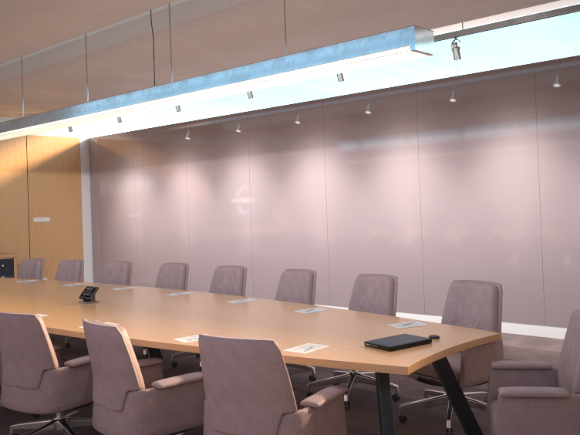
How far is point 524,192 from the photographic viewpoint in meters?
7.57

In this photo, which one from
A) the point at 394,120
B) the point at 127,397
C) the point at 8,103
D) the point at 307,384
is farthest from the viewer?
the point at 8,103

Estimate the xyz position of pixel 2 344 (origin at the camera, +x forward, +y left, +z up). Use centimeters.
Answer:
(452, 184, -81)

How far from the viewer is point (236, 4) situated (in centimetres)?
516

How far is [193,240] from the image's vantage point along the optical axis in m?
11.7

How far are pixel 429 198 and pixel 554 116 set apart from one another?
184 cm

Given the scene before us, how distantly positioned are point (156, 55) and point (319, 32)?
1.76m

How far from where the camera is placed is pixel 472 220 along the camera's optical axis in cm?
804

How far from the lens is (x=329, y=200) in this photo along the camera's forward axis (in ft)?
31.4

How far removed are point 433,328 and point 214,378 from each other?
5.22 ft

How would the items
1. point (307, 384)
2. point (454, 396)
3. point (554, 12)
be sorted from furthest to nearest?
point (554, 12) > point (307, 384) > point (454, 396)

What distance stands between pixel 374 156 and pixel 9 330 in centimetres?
561

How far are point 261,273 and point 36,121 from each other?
471 centimetres

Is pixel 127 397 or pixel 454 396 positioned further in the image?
pixel 454 396

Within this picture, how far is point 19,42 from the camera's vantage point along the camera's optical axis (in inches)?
241

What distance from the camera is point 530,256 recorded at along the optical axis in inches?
298

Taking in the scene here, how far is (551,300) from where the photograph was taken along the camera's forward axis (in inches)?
292

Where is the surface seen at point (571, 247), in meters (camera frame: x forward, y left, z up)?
(7.24, -3.02, -0.33)

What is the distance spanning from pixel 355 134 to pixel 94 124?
685 centimetres

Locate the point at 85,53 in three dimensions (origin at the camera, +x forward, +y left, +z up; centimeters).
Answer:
(666, 198, 159)

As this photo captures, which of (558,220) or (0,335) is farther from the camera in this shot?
(558,220)

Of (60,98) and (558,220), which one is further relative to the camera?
(60,98)

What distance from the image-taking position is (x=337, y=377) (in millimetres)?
5547
